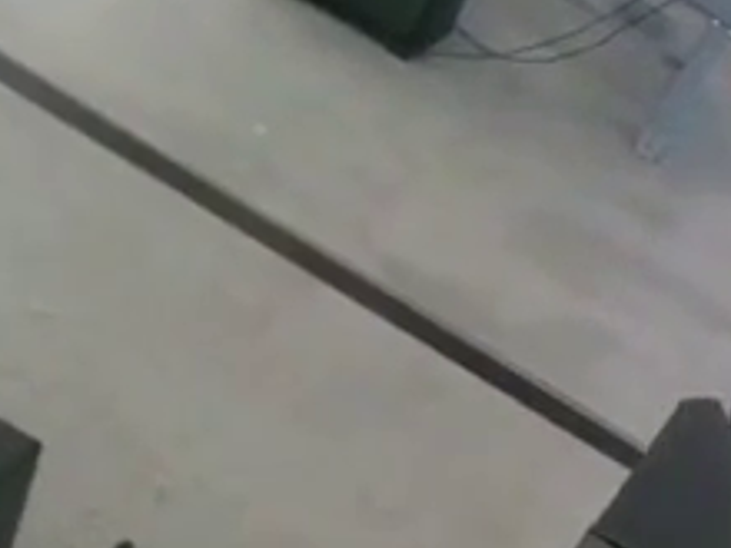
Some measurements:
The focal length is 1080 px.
distance from camera to the point at (147, 476)?
a: 1.8 m
b: 0.9 m
c: 3.7 m
=> a
How far off is the point at (310, 134) from whoever took this picture?
a: 2.7 m
b: 4.5 m
=> a
how far apart the point at (144, 81) and the point at (320, 44)
a: 0.3 m
b: 0.6 m
=> b
What's the depth to the point at (323, 287)?
a: 1.1 m
b: 2.3 m
c: 10.1 m
d: 4.8 m
=> b
Has the point at (144, 81) got more than 2 m of space between it and the camera?
a: No
b: Yes
=> b
If I'm looking through this camera, how far away is the point at (164, 237)?
a: 2.3 m
b: 1.4 m
=> a
distance camera the point at (566, 171)
a: 2.1 m
b: 4.5 m
c: 3.1 m
=> c
